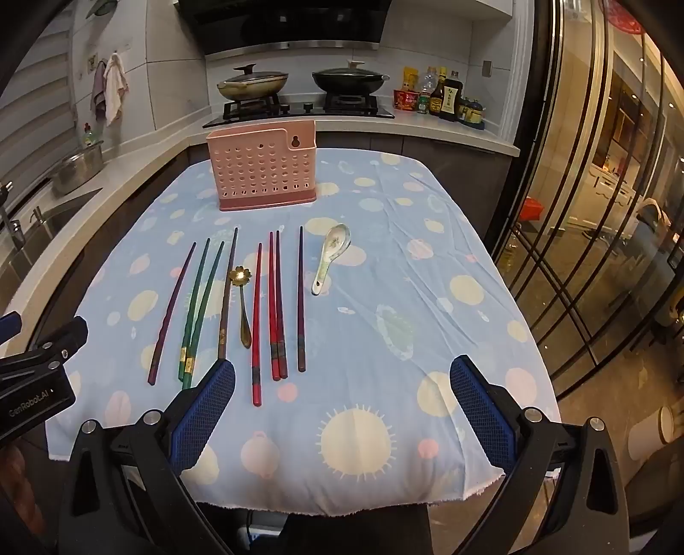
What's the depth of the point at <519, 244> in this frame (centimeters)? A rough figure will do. The camera is 109 centimeters from the point at <519, 244>.
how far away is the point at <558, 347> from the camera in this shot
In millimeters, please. 1069 millimeters from the camera.
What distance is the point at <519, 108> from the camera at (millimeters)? Looks like 737 millimeters.
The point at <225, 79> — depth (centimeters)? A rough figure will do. I'd estimate 99 centimeters.
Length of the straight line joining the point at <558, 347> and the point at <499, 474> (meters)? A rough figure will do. Estimated: 1.37 meters.
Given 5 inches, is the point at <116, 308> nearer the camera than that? No
